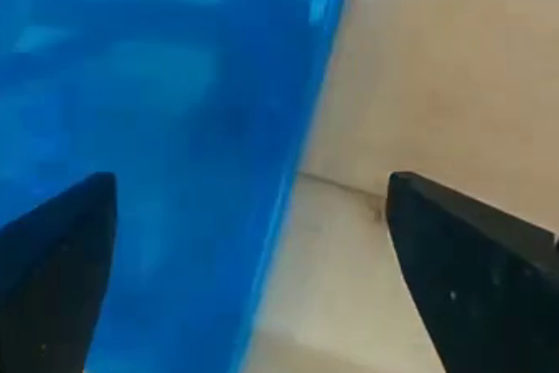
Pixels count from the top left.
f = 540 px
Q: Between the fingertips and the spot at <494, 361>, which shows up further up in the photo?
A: The fingertips.
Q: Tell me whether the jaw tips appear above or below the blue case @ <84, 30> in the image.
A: Below.
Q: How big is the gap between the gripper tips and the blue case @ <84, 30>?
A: 6.5 cm.
